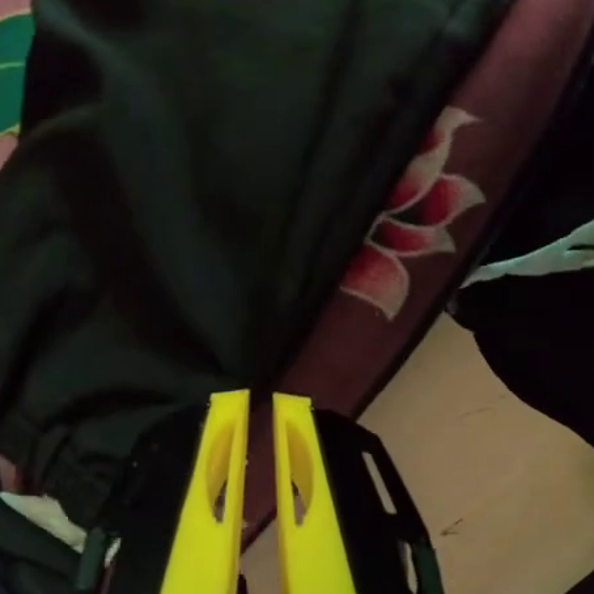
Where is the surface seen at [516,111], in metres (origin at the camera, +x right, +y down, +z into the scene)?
(0.127, -0.116, 0.188)

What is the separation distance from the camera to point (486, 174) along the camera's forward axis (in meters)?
0.199

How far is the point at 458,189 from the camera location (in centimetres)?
20.0

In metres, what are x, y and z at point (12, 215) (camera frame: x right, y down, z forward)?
(-0.170, -0.062, 0.186)

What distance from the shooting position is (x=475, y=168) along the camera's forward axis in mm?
197

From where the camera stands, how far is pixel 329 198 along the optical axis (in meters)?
0.198

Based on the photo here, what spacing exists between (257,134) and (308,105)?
0.031 metres

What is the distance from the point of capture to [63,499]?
199mm

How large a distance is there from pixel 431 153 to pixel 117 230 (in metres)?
0.179

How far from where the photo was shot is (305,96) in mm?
186

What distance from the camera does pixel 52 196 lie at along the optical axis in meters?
0.191

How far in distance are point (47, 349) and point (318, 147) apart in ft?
0.661

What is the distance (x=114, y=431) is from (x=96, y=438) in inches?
0.58

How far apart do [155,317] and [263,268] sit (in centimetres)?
6.8

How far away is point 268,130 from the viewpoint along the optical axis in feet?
0.619

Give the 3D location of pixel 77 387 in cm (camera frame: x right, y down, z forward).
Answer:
(-13.6, 5.0, 19.7)

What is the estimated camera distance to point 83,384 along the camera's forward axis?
19.8 cm

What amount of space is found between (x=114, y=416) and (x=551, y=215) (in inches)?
11.61
